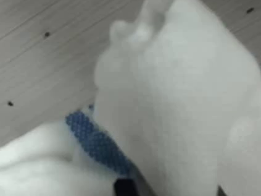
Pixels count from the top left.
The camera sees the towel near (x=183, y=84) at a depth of 155 mm.
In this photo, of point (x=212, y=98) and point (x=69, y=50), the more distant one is point (x=69, y=50).
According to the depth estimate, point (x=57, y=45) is 313 mm from the camera.
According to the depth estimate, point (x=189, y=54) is 160 mm from the camera.
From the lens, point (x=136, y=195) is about 150 mm away.
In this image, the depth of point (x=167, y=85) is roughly 154 mm.
